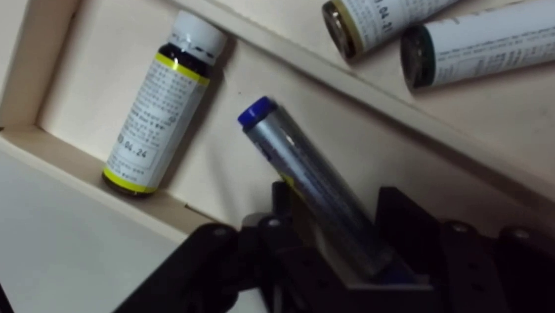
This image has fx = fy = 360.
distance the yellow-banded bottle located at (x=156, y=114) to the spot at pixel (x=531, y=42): 140mm
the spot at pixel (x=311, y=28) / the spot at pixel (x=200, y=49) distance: 48mm
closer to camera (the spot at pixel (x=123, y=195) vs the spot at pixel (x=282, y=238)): the spot at pixel (x=282, y=238)
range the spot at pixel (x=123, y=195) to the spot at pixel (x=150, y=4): 83mm
